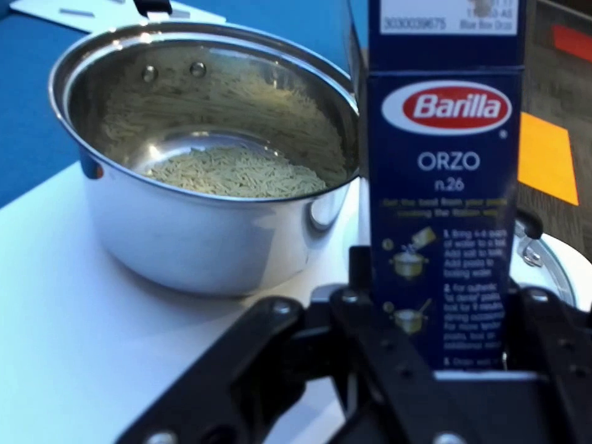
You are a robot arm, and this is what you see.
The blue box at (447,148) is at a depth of 12 centimetres.
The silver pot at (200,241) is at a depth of 23 centimetres.
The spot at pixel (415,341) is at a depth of 13 centimetres.
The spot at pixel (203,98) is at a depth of 35 centimetres.
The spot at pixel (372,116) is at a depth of 12 centimetres.
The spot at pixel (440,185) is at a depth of 12 centimetres.
